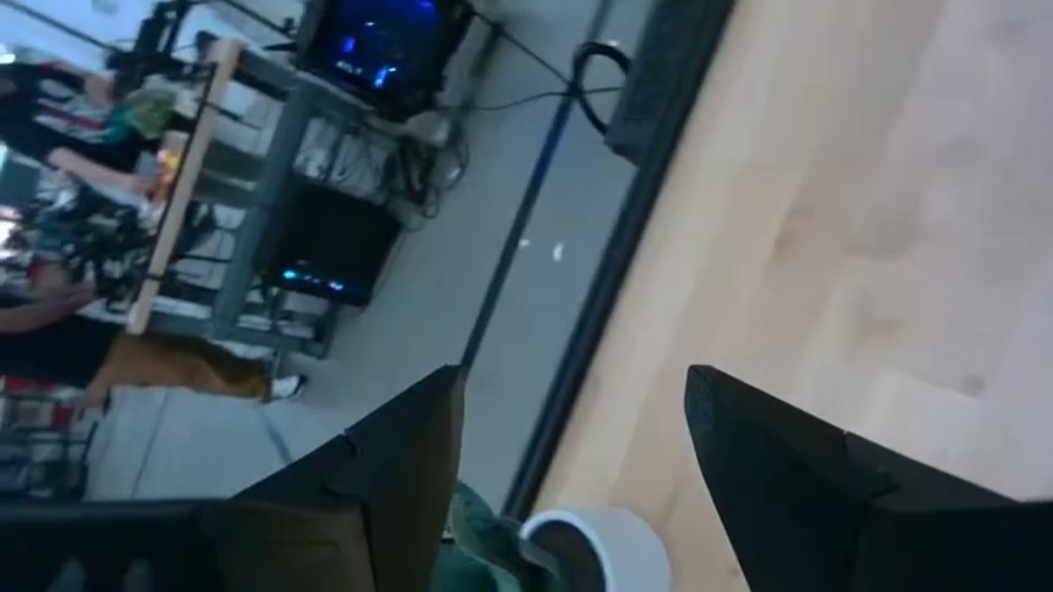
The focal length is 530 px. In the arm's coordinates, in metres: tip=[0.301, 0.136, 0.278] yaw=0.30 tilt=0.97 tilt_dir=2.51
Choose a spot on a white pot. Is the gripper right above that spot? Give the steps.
White pot: pixel (622, 540)
Going straight down, the gripper lands at: (875, 467)
Gap right in the image ≈ -0.153 m
Gap up in the image ≈ -0.042 m
Image right, in the arm's axes = (cos(yaw), sin(yaw)) = (cos(0.30), sin(0.30)) = (0.955, 0.296)
Image up, in the arm's axes = (-sin(yaw), cos(yaw)) = (-0.296, 0.955)
Move = gap right · image right + gap up · image up = -0.153 · (0.955, 0.296) + (-0.042) · (-0.296, 0.955) = (-0.134, -0.085) m
Target = tip + move = (0.301, 0.136) + (-0.134, -0.085) = (0.167, 0.051) m
Distance to move = √((-0.134)² + (-0.085)²) = 0.159 m
Lined up (within 0.02 m)? 0.159 ≥ 0.02, so no
